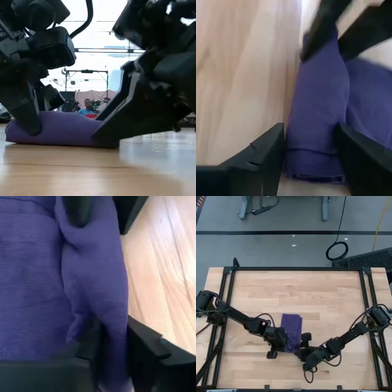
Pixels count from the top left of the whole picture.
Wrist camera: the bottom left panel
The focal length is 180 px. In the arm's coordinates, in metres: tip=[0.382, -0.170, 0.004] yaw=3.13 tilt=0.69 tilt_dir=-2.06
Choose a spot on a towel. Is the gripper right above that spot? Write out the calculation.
Towel: pixel (1, 278)
Spot straight below the gripper: (108, 326)
Offset right in the picture ≈ -0.065 m
Offset up in the picture ≈ 0.027 m
Picture right, in the arm's axes = (cos(yaw), sin(yaw)) = (cos(3.13), sin(3.13)) = (-1.000, 0.012)
Picture up, in the arm's axes = (-sin(yaw), cos(yaw)) = (-0.012, -1.000)
Move = offset right × picture right + offset up × picture up = -0.065 × (-1.000, 0.012) + 0.027 × (-0.012, -1.000) = (0.065, -0.028) m
Target = tip + move = (0.382, -0.170) + (0.065, -0.028) = (0.447, -0.198) m
Distance to move = √(0.065² + (-0.028)²) = 0.071 m
Lined up (within 0.02 m)? 0.071 ≥ 0.02, so no
